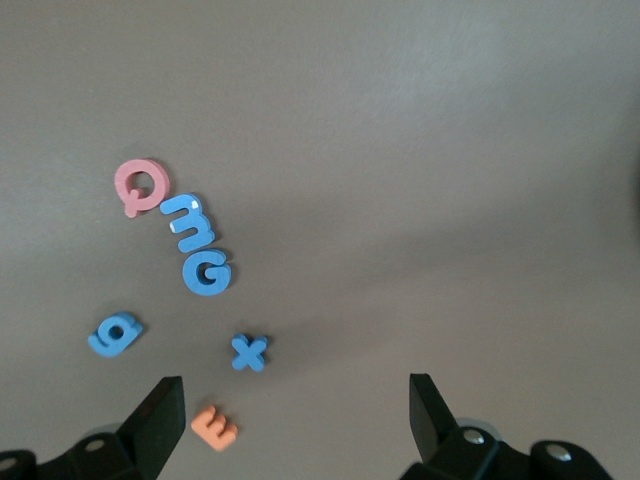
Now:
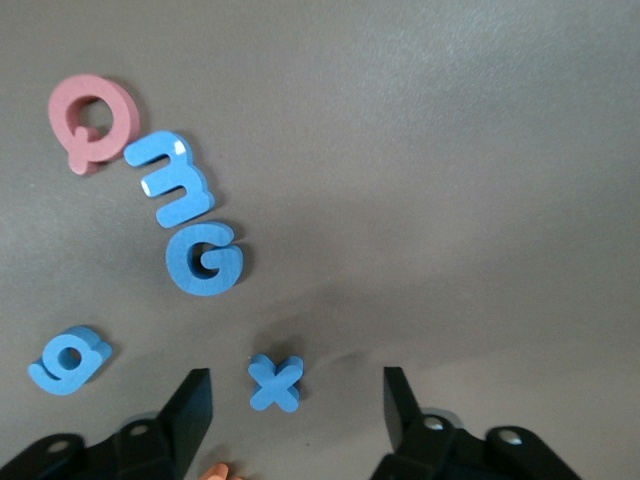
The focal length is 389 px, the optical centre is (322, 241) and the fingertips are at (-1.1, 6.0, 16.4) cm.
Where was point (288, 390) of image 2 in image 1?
[257, 357]
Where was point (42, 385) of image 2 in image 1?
[96, 349]
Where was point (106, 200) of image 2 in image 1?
[146, 233]
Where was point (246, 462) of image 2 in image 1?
[228, 404]
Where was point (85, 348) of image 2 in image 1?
[126, 326]
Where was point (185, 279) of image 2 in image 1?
[194, 284]
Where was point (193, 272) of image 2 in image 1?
[199, 280]
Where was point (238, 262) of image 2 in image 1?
[228, 275]
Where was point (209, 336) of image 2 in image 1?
[207, 321]
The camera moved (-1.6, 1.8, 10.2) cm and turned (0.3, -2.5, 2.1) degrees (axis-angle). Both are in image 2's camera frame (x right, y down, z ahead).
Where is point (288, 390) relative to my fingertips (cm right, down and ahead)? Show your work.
Match in image 1: (257, 357)
Lens distortion: small
With the camera's turn undone = (257, 357) rotated by (-0.3, 2.5, -2.1) degrees = (279, 360)
Parallax in y = 360 - 390 = -30 px
Pixels from centre = 360 - 241 = 119 px
Depth = (focal length · move down - pixels from centre · move ahead) / parallax = (389 · 1.8 - 119 · 10.2) / (-30) = (700.2 - 1213.8) / (-30) = -513.6 / (-30) = 17.1 cm
Right of the camera = (x - centre x) · depth / focal length = (288 - 322) · 17.1 / 389 = -1.5 cm
Down from the camera = (y - centre y) · depth / focal length = (390 - 241) · 17.1 / 389 = 6.5 cm
Offset = (right, down, depth) - fingertips = (-1.5, 6.5, 17.1) - (-1.1, 6.0, 16.4) = (-0.4, 0.5, 0.7) cm
Between the fingers? maybe
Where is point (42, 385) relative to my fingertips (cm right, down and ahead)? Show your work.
Match in image 1: (96, 349)
Lens distortion: small
With the camera's turn undone = (96, 349) rotated by (-0.3, 2.5, -2.1) degrees = (122, 356)
Parallax in x = 122 - 42 = 80 px
Pixels from centre = 122 - 322 = -200 px
Depth = (focal length · move right - pixels from centre · move ahead) / parallax = (389 · (-1.6) - (-200) · 10.2) / 80 = (-622.4 - (-2040)) / 80 = 1417.6 / 80 = 17.7 cm
Right of the camera ≈ -12.9 cm
Down from the camera ≈ 6.7 cm
Offset = (right, down, depth) - fingertips = (-12.9, 6.7, 17.7) - (-1.1, 6.0, 16.4) = (-11.8, 0.7, 1.3) cm
Between the fingers? no
